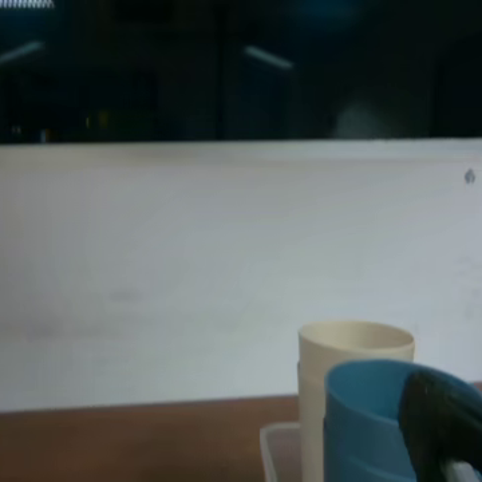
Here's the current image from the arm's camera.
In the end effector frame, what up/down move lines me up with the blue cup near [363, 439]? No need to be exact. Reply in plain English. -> Offset is 13 centimeters down.
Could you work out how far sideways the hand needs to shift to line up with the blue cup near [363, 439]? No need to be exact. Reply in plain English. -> 9 centimeters right.
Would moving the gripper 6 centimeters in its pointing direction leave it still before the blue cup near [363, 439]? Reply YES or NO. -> YES.
